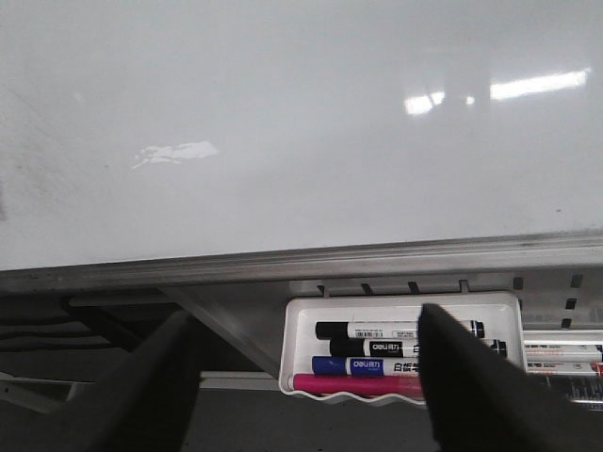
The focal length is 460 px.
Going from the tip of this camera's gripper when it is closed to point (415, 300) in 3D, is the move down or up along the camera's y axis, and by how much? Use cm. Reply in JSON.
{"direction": "down", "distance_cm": 4.1}

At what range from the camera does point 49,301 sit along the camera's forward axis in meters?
0.512

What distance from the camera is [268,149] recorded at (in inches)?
10.71

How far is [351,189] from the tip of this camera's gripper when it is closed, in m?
0.156

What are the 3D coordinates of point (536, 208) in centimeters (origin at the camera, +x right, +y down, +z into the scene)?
(11.8, -0.4, 23.7)

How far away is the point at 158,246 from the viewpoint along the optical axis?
1.040ft

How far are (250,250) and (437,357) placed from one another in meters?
0.206

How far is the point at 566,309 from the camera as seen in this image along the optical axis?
38.8 cm

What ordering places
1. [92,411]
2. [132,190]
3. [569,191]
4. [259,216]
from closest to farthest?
[92,411]
[569,191]
[259,216]
[132,190]

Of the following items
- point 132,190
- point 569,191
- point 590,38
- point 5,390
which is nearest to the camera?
point 590,38

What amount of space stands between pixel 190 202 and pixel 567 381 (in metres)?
0.354

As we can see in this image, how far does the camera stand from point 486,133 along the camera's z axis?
0.766ft

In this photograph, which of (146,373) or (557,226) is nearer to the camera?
(146,373)

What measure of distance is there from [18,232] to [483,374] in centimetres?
37.0

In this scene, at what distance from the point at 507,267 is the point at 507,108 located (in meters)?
0.082

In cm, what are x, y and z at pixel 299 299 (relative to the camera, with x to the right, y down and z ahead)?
(-0.6, 7.9, 43.5)

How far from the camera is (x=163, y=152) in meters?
0.294

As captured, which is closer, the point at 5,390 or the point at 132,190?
the point at 132,190

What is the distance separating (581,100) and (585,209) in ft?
0.174

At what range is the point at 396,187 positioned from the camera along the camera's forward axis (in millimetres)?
256

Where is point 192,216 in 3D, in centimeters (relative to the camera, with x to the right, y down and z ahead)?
(-7.4, 0.0, 30.2)

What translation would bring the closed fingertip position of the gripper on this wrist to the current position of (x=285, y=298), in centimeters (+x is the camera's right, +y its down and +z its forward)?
(-2.0, 4.7, 32.4)

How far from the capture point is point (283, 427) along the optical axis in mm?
1053

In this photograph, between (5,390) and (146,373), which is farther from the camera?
(5,390)

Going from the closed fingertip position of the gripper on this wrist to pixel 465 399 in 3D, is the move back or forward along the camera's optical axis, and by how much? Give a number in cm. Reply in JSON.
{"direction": "back", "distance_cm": 3.1}

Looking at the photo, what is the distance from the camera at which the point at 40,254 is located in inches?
13.92

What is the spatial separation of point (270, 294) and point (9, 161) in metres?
0.236
